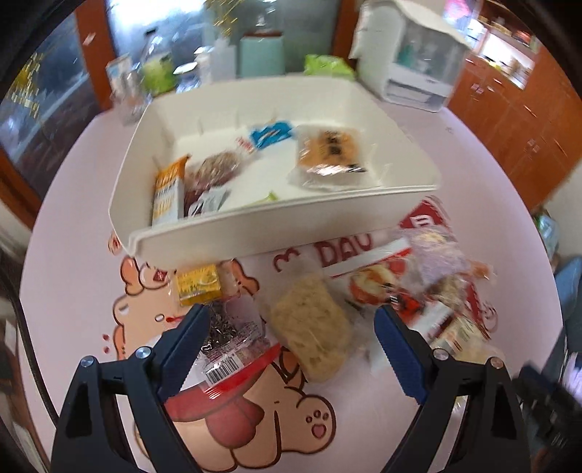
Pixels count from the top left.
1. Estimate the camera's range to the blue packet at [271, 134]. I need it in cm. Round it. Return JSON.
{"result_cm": 29}
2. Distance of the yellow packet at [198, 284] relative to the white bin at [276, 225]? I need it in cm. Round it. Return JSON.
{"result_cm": 9}
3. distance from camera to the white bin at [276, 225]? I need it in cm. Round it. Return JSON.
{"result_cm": 18}
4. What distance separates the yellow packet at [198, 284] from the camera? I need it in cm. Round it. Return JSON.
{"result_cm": 19}
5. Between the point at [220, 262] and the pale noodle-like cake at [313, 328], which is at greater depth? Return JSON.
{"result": "point at [220, 262]"}
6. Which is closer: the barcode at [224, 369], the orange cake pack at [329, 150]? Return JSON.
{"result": "barcode"}
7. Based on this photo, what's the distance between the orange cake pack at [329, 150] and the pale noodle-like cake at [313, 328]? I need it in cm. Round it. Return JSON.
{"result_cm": 20}
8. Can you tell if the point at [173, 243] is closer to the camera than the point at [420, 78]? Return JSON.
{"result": true}
